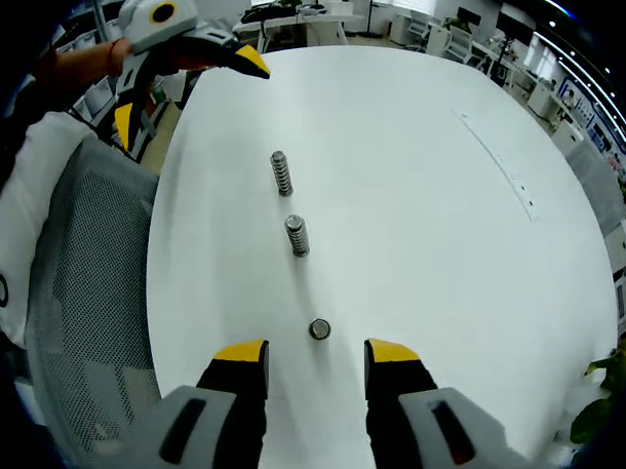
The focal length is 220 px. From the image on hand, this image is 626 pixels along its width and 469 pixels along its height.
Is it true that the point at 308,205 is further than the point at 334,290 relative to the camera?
Yes

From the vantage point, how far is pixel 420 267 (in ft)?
0.662

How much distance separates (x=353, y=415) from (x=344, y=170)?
269 millimetres

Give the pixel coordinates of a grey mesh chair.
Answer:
(88, 294)

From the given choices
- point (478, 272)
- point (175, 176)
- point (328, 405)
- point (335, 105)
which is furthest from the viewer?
point (335, 105)

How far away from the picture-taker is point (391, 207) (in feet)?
0.766

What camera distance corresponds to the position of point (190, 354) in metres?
0.171

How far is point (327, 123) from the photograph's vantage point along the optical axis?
0.305 m

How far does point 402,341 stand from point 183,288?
233 mm

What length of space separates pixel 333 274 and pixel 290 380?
109mm

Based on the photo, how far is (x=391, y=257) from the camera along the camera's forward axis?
208mm

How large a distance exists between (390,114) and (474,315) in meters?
0.333

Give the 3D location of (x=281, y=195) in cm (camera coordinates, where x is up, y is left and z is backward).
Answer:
(4.5, 3.6, -24.7)

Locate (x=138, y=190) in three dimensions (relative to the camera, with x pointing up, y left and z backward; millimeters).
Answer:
(72, 277, -255)

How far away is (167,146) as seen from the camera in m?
1.527

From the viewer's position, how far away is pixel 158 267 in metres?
0.214

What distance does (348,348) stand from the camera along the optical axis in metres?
0.173

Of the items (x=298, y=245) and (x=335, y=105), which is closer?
(x=298, y=245)
